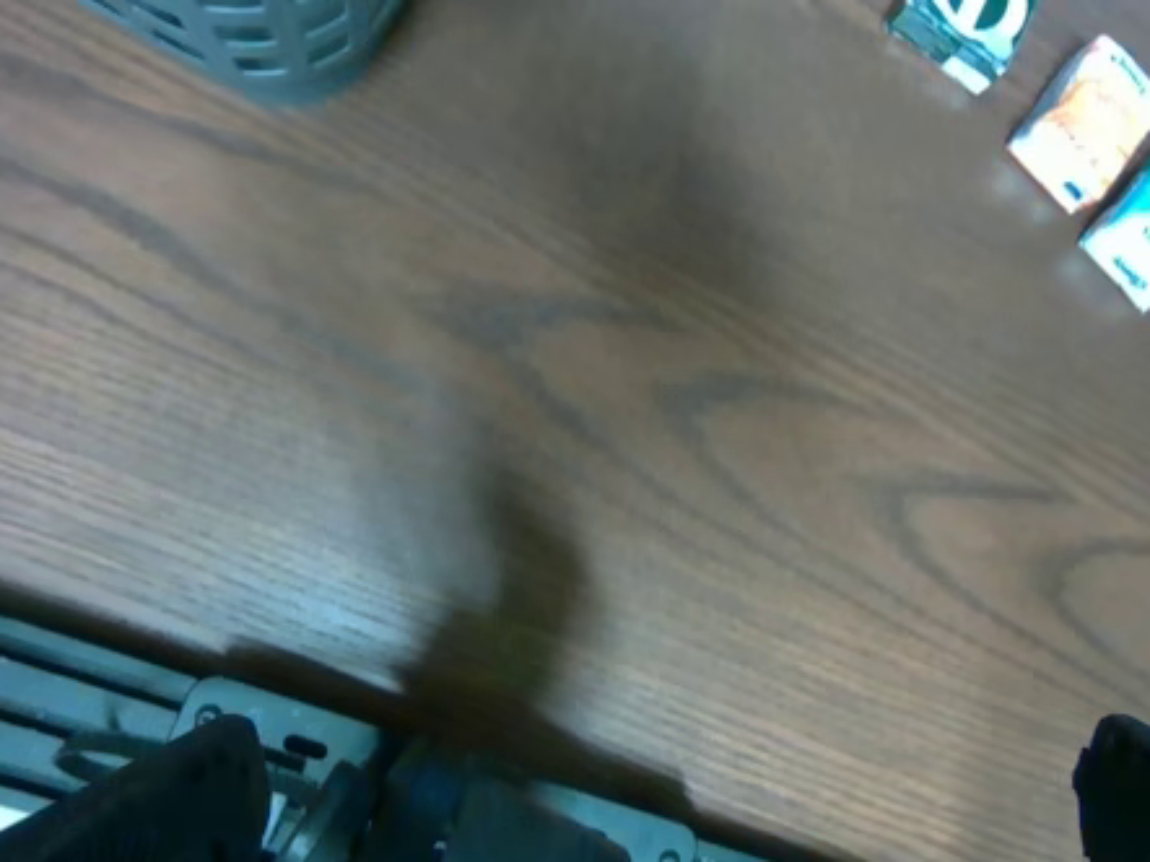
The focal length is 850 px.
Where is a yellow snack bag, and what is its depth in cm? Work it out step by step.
Location: (1094, 115)
Edge pixels: (1035, 179), (1140, 74)
Apparent size = sqrt((1140 - 1035)^2 + (179 - 74)^2) = 148 px
Physical size ≈ 7.5 cm
Distance from the camera = focal length * physical size / apparent size = 850 * 7.5 / 148 = 43.1 cm
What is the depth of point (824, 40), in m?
0.419
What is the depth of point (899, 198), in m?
0.421
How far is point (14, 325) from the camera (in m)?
0.313
